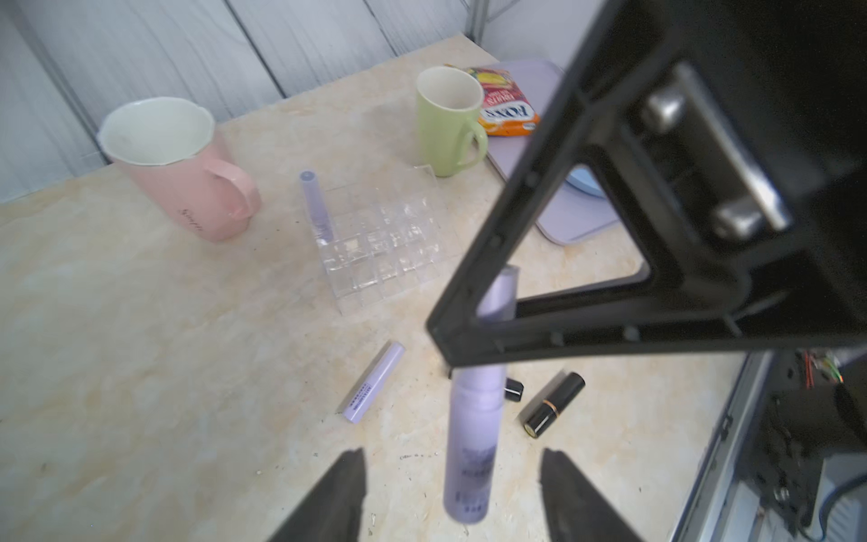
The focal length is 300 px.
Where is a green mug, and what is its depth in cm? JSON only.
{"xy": [449, 95], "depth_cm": 38.9}
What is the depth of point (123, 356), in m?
0.27
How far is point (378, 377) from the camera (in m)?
0.29
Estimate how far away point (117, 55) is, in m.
0.33
